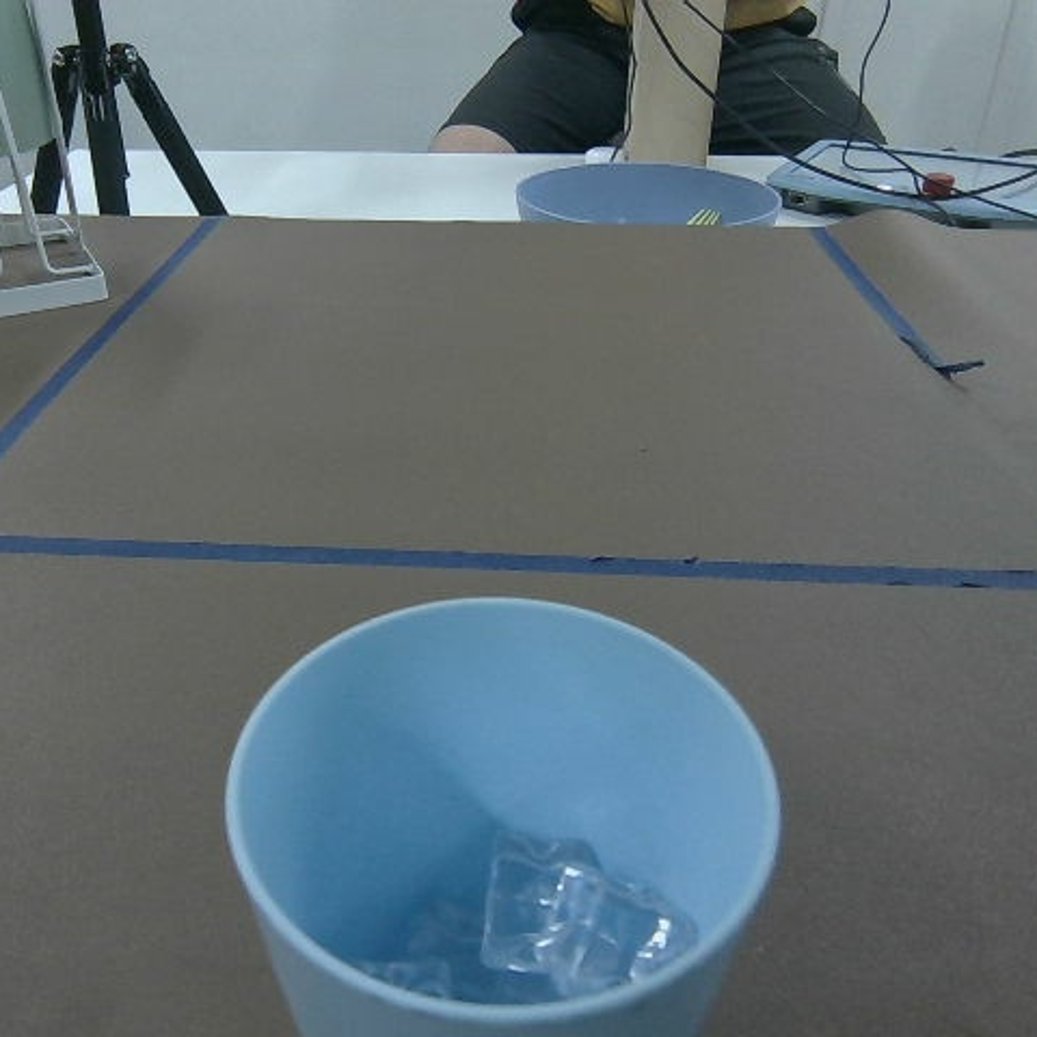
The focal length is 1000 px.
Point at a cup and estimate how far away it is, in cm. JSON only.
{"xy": [441, 724], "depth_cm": 18.2}
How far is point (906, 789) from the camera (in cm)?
25.1
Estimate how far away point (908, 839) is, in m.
0.238
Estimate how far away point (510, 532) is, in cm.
35.2
